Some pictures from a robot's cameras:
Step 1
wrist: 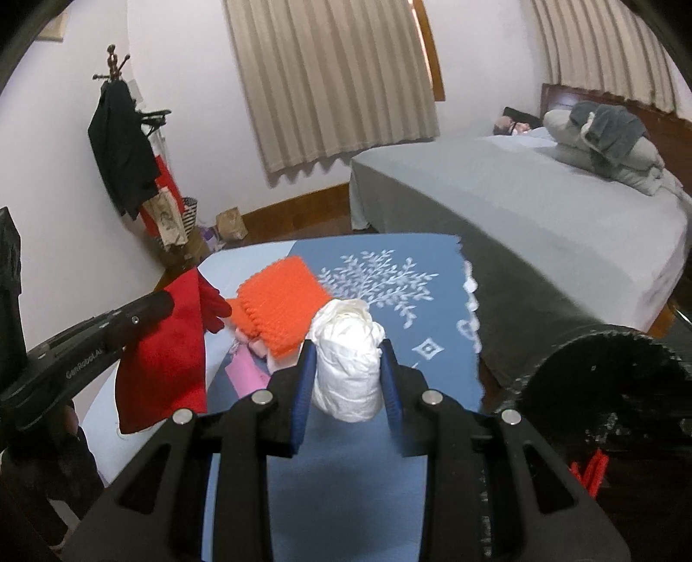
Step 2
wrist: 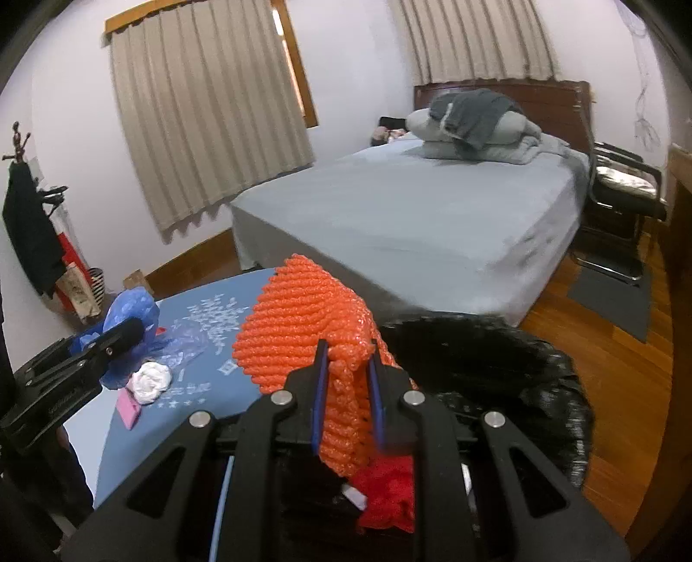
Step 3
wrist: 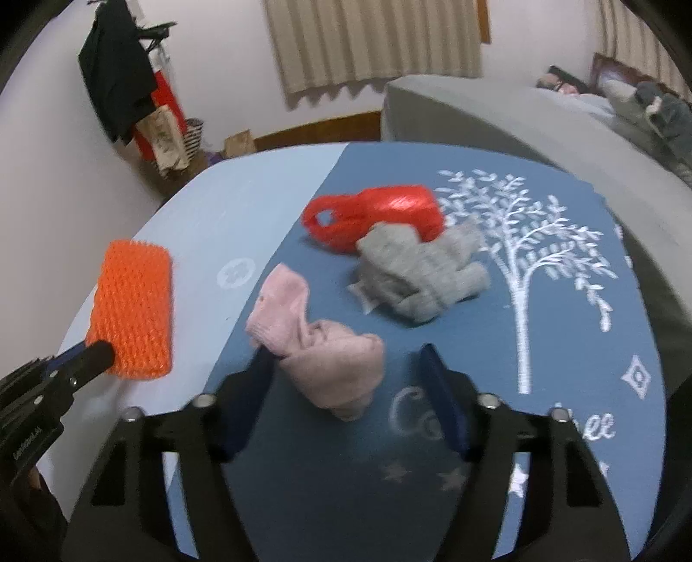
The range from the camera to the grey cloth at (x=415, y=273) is 11 centimetres.
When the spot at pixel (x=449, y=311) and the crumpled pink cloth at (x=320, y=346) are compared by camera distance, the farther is the spot at pixel (x=449, y=311).
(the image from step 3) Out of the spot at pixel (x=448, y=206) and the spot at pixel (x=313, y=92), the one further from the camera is the spot at pixel (x=313, y=92).
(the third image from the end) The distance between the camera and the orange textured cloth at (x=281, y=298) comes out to 31 centimetres.
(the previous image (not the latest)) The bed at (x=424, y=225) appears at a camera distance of 64 centimetres.
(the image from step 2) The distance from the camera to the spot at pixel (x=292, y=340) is 17 centimetres.
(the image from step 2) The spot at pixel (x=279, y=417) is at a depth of 7 centimetres.
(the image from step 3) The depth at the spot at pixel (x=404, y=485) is 9 centimetres.
